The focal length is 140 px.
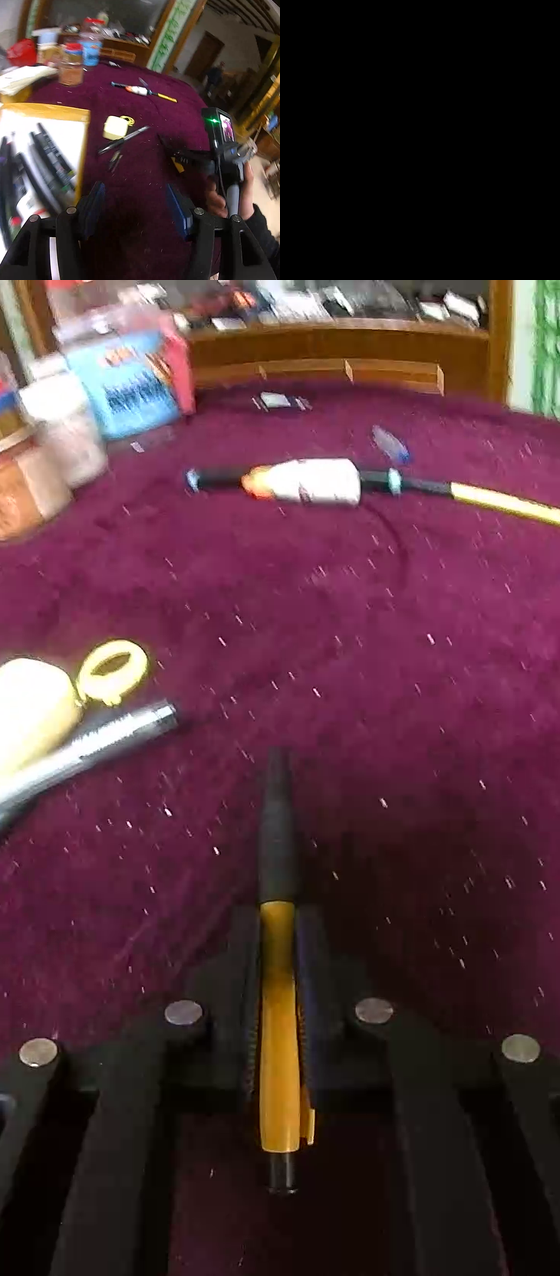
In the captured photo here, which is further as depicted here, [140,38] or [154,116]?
[140,38]

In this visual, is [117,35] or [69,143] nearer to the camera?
[69,143]

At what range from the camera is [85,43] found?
38.9 centimetres

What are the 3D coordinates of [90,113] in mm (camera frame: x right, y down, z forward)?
(-120, -67, 315)

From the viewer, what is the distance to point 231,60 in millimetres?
3448

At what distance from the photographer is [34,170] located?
16.3 centimetres

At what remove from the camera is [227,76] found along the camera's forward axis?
8.328ft

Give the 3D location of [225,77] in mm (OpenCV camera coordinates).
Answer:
(2051, -1543, 2538)

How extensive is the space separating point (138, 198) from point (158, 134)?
183mm

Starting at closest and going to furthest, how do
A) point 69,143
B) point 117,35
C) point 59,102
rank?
1. point 69,143
2. point 59,102
3. point 117,35

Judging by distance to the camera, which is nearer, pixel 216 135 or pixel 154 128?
pixel 216 135

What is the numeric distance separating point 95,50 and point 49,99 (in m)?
0.29

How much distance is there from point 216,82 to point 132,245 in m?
3.47

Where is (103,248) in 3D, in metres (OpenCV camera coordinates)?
(-0.049, 0.150, 0.139)

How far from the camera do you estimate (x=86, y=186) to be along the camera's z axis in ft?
0.65

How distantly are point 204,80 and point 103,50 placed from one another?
12.697 ft

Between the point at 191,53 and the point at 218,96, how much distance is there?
77.70 inches

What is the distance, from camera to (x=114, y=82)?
0.45 meters

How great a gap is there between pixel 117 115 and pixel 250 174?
318 mm

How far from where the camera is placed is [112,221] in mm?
172

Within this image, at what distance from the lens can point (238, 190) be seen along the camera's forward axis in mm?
160

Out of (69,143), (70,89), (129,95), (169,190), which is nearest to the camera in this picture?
(169,190)

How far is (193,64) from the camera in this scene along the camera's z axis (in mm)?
3919
